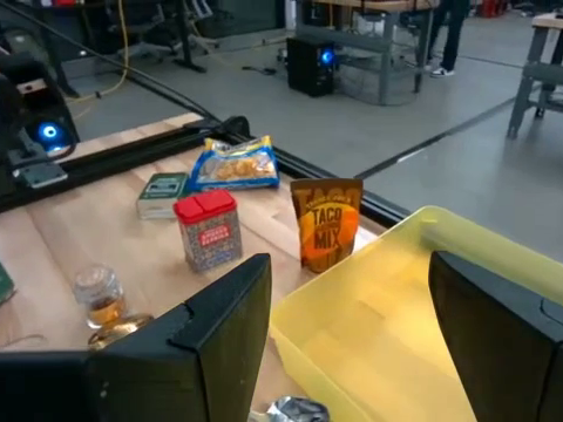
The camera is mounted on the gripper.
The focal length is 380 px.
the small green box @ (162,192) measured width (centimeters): 6.2
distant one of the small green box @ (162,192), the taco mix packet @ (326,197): small green box
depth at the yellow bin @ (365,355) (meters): 0.366
